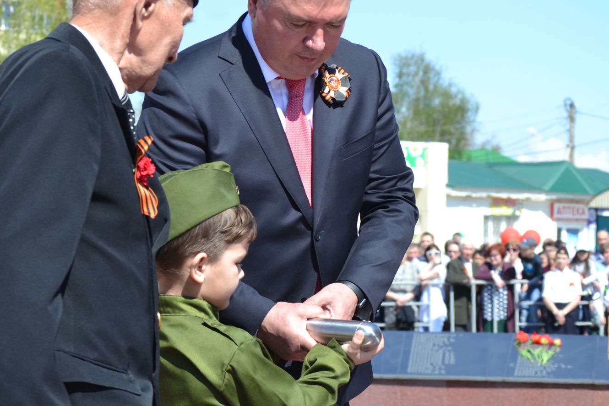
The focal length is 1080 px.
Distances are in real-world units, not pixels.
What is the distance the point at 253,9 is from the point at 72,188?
140 centimetres

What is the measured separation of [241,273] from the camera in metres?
2.72

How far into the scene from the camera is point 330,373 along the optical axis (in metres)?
2.68

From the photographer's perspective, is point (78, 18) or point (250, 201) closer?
point (78, 18)

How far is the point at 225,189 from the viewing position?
268 cm

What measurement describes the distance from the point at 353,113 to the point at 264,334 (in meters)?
0.72

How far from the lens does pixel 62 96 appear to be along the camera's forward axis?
1.82 m

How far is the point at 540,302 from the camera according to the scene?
1226 cm

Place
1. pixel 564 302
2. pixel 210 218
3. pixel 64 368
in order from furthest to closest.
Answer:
pixel 564 302 → pixel 210 218 → pixel 64 368

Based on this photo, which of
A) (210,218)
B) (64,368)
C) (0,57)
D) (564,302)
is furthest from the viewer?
(0,57)

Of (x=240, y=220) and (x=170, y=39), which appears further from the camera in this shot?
(x=240, y=220)

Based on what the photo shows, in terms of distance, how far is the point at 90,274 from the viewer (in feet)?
6.03

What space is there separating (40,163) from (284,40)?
128 cm

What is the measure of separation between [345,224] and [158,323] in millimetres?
1075

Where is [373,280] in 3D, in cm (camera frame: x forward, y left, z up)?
(300, -19, -22)

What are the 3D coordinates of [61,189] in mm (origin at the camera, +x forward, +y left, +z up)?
(1778, 404, 22)

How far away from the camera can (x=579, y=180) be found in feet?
123

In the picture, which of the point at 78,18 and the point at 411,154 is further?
the point at 411,154

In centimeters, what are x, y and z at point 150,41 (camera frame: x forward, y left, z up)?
(206, 30, 31)

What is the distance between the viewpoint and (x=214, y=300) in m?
2.68

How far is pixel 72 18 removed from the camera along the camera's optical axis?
6.77ft

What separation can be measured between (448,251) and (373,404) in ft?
24.0

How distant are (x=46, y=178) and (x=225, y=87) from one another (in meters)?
1.28
